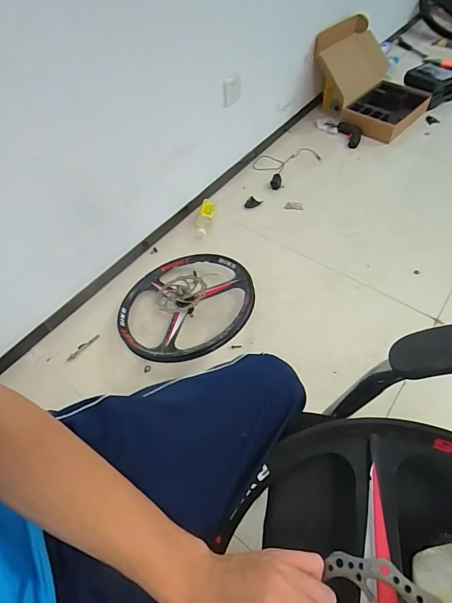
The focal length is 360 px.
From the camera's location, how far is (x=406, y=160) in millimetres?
1581

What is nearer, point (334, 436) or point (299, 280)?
point (334, 436)

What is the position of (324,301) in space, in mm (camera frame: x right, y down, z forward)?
(304, 1, 1116)

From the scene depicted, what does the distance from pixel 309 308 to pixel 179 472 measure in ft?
2.514

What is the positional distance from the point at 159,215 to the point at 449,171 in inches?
49.04

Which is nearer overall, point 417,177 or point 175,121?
point 175,121

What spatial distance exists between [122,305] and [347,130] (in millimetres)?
1271

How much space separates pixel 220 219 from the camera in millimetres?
1417

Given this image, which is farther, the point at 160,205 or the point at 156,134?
the point at 160,205

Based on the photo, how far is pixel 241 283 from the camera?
3.534ft

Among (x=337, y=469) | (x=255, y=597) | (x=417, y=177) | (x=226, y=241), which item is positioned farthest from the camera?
(x=417, y=177)

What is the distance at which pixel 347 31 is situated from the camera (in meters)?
1.684

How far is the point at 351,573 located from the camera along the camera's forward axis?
30.6 cm

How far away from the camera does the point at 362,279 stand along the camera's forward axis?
1.205 m

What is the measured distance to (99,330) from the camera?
111.4 cm

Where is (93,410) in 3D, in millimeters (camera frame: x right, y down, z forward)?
(-160, 131, 438)

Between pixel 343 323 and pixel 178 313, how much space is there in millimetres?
487

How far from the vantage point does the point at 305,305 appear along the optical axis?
43.30 inches

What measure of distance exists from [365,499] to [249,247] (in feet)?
3.467

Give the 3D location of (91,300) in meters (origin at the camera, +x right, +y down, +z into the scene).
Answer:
(-0.434, -0.002, 1.174)

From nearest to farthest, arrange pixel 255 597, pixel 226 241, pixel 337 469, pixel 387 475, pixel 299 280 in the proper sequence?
1. pixel 255 597
2. pixel 387 475
3. pixel 337 469
4. pixel 299 280
5. pixel 226 241

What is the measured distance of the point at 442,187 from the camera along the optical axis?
1.477 m

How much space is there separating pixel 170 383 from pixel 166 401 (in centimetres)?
4.5
